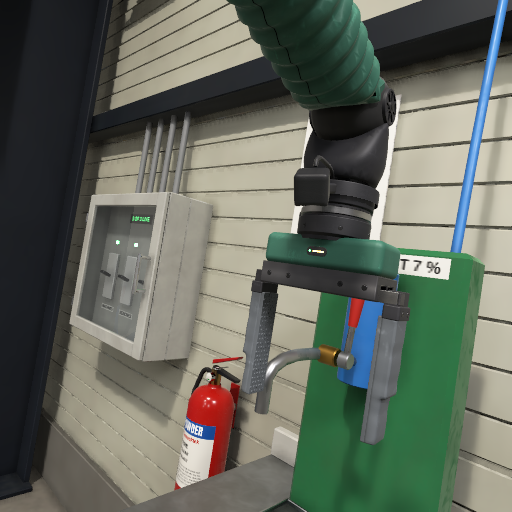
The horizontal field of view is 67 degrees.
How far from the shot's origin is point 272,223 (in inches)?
50.90

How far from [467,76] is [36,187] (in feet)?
6.656

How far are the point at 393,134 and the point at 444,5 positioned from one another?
296 millimetres

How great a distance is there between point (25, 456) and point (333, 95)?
2.499 m

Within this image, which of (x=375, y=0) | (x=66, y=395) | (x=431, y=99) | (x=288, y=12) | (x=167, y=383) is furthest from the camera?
(x=66, y=395)

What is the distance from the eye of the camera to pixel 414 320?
0.678 m

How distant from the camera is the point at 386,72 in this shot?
108.1cm

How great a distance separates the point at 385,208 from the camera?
1030 mm

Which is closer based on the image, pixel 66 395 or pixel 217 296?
pixel 217 296

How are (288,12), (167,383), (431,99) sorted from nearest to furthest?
1. (288,12)
2. (431,99)
3. (167,383)

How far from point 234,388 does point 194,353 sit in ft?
0.817

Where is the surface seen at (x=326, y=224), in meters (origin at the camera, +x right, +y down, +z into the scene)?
(0.058, -0.026, 0.320)

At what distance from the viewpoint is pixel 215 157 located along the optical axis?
154.3 centimetres

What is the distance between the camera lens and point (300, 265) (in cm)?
33.8

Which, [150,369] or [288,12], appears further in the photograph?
[150,369]

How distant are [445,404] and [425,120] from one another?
697 mm

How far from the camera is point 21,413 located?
6.962ft

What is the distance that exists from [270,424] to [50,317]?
147.4cm

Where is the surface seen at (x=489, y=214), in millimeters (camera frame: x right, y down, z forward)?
(518, -92, 862)

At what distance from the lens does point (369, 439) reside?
0.967 feet

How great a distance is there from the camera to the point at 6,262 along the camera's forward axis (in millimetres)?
2004

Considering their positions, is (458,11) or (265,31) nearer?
(265,31)

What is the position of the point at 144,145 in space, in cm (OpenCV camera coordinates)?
(-51.9, -51.5, 181.2)
